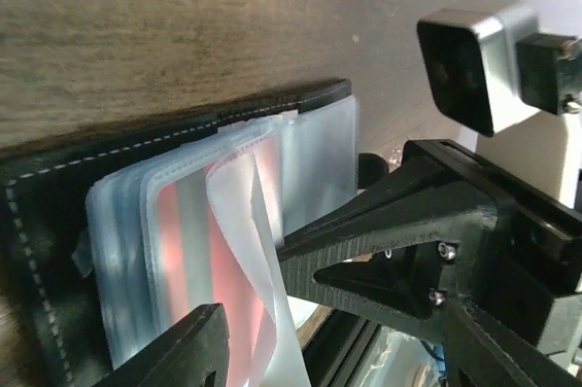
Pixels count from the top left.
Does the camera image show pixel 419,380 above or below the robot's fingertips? below
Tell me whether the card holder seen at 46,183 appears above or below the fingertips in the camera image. above
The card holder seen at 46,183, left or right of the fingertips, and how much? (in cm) left: 5.6
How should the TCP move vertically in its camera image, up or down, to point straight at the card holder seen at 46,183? up
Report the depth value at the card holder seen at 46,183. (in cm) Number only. 7.7
